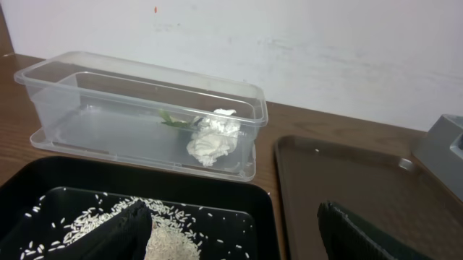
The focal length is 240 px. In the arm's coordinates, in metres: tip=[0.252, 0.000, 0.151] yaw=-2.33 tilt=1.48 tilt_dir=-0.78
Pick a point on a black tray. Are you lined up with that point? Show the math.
Black tray: at (236, 201)
Where the gripper would land if it went straight down: below the image
Gap right in the image ~ 0.037 m
Gap up in the image ~ 0.141 m
Image right, in the arm's axes = (cos(yaw), sin(yaw)) = (cos(-2.33), sin(-2.33)) = (-0.688, -0.725)
Image up, in the arm's axes = (-sin(yaw), cos(yaw)) = (0.725, -0.688)
Move = gap right * image right + gap up * image up = 0.037 * (-0.688, -0.725) + 0.141 * (0.725, -0.688) = (0.077, -0.124) m
Goal = tip + move = (0.252, 0.000) + (0.077, -0.124) = (0.329, -0.124) m
Length of the move = sqrt(0.077**2 + (-0.124)**2) = 0.146 m
Lined up (within 0.02 m)? 0.146 >= 0.02, so no
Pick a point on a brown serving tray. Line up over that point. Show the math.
Brown serving tray: at (372, 180)
Where the gripper would land if it went straight down: below the image
Gap right in the image ~ 0.282 m
Gap up in the image ~ 0.240 m
Image right, in the arm's axes = (cos(yaw), sin(yaw)) = (cos(-2.33), sin(-2.33)) = (-0.688, -0.725)
Image up, in the arm's axes = (-sin(yaw), cos(yaw)) = (0.725, -0.688)
Move = gap right * image right + gap up * image up = 0.282 * (-0.688, -0.725) + 0.240 * (0.725, -0.688) = (-0.020, -0.370) m
Goal = tip + move = (0.252, 0.000) + (-0.020, -0.370) = (0.232, -0.370) m
Length of the move = sqrt((-0.020)**2 + (-0.370)**2) = 0.371 m
Lined up before moving (within 0.02 m)? 0.371 >= 0.02, so no
